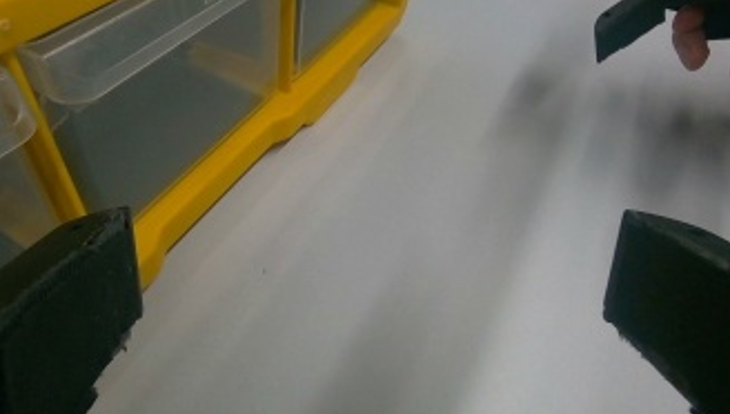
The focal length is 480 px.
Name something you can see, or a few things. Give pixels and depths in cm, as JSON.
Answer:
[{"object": "box", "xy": [192, 94], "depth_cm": 17.5}]

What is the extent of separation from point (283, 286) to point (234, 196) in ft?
0.176

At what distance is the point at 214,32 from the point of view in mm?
169

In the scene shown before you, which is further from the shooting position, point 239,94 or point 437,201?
point 437,201

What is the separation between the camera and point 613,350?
0.204 m

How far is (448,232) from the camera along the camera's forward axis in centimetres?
23.1

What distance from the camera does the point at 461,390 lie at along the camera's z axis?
0.599 ft

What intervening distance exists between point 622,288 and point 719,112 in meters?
0.321

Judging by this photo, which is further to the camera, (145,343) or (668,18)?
(668,18)

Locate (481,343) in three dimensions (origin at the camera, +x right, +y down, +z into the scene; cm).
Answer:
(4.6, 5.4, 19.6)

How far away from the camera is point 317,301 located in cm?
19.6

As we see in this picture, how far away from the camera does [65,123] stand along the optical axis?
12.4cm

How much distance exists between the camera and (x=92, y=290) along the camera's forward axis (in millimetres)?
71

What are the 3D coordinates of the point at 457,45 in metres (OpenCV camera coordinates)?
(0.064, -0.114, 0.342)

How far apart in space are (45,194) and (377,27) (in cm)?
22.5

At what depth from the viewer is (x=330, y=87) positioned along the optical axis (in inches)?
10.40

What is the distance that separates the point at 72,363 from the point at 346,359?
0.126 m
